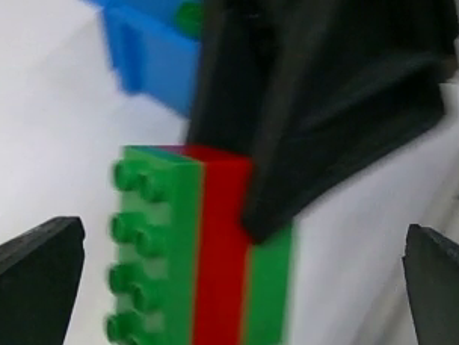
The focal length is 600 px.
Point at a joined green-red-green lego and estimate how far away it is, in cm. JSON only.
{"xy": [201, 295], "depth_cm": 16.9}
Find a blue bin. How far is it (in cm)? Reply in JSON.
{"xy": [148, 71], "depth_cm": 54.6}
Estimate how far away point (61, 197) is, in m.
0.514
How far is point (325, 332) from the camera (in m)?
0.465
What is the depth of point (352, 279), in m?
0.492
